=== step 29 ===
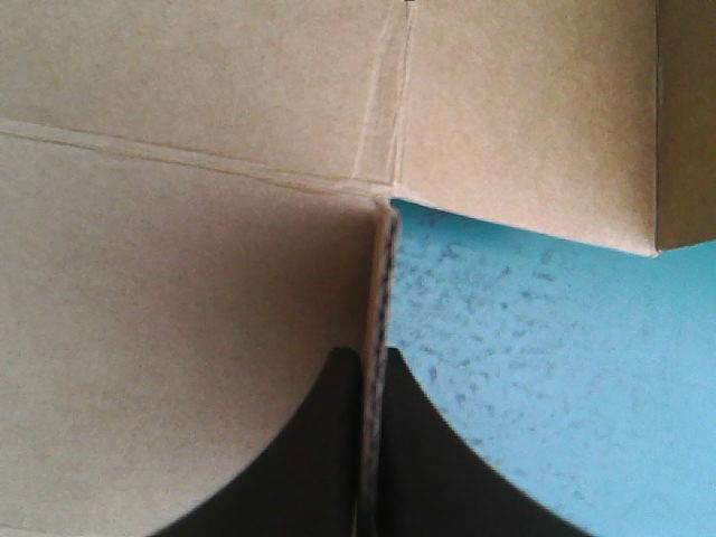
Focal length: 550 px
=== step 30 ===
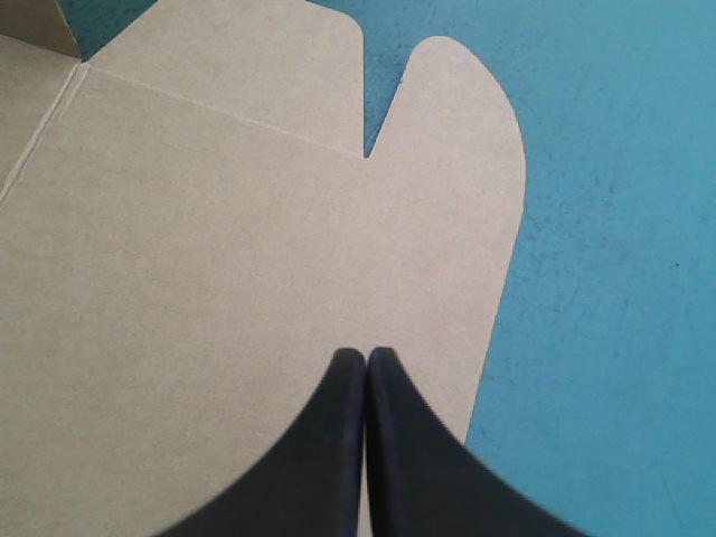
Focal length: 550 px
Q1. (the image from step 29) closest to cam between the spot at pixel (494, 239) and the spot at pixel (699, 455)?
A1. spot at pixel (494, 239)

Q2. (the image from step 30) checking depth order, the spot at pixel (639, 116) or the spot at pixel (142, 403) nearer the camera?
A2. spot at pixel (142, 403)

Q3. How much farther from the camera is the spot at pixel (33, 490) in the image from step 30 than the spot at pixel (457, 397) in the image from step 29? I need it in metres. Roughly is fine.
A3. 0.05

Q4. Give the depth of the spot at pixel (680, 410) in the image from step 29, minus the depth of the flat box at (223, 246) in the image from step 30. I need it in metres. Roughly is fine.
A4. -0.06

